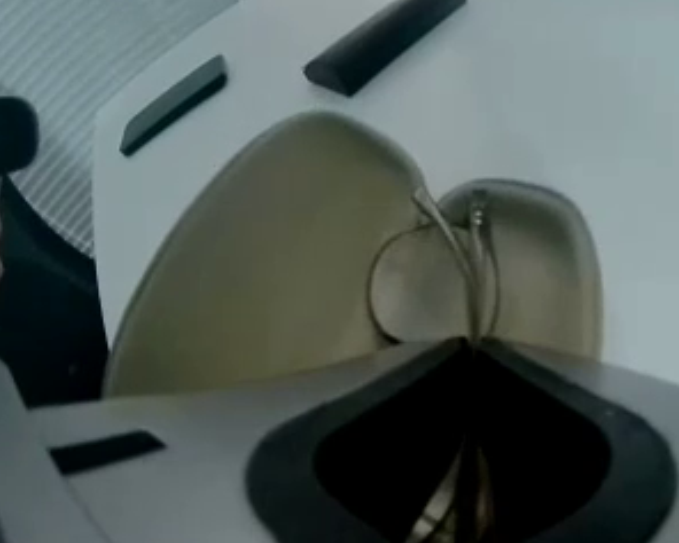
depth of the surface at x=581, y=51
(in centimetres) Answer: 16.6 centimetres, roughly.
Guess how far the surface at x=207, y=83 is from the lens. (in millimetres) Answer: Close to 353 millimetres.
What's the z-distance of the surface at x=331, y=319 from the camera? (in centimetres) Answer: The camera is 15.9 centimetres from the surface at x=331, y=319.
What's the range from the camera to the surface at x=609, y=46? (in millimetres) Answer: Maybe 156 millimetres.
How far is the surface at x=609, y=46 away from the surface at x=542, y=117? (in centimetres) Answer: About 9.3 centimetres.
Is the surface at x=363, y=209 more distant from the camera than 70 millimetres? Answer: Yes
